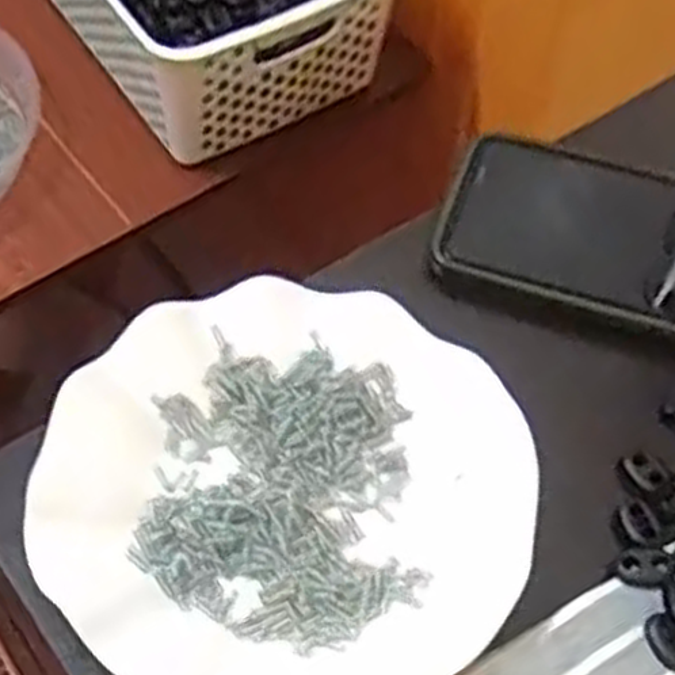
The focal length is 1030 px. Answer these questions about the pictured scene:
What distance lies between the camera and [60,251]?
756 millimetres

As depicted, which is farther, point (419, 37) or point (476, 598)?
point (419, 37)

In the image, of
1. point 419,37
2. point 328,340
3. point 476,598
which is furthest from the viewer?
point 419,37

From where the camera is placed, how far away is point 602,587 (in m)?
0.390

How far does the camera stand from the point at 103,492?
385mm

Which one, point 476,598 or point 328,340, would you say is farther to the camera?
point 328,340

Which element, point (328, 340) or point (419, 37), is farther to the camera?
point (419, 37)

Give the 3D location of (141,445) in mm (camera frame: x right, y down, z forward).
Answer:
(-78, 43, 402)

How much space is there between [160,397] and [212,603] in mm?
90

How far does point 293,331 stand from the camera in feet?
1.423

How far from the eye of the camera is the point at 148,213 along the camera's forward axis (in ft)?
2.609

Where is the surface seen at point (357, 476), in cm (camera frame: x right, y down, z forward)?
(0.8, 5.5, 40.6)

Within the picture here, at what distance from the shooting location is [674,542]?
15.78 inches

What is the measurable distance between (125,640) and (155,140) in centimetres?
54.1

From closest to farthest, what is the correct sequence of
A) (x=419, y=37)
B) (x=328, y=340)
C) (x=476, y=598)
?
(x=476, y=598) → (x=328, y=340) → (x=419, y=37)

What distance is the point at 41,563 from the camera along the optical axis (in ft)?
1.154

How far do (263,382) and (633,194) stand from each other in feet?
0.964

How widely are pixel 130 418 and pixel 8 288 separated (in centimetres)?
36.0

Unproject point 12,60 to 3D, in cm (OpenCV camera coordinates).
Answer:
(-25.9, -21.6, 84.1)

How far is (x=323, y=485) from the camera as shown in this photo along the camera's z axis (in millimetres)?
401

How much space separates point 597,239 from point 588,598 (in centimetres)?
29.6

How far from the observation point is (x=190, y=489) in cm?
39.9

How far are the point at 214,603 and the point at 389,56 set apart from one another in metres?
0.580
